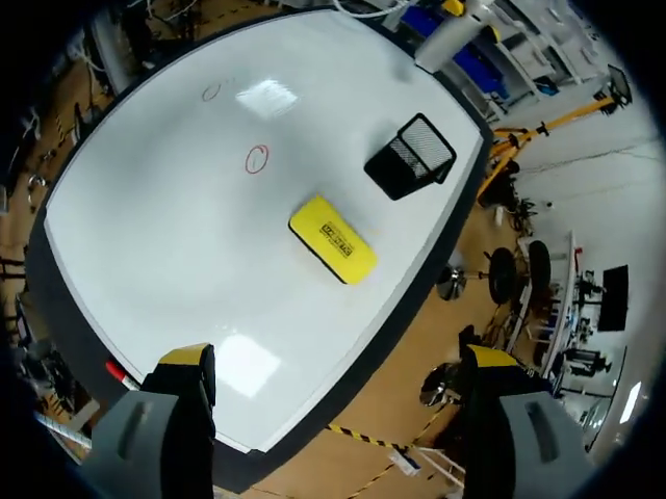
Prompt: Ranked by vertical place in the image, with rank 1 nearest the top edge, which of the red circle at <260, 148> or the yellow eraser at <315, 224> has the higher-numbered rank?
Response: The yellow eraser

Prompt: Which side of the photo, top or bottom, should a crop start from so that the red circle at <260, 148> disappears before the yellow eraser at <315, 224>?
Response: Top

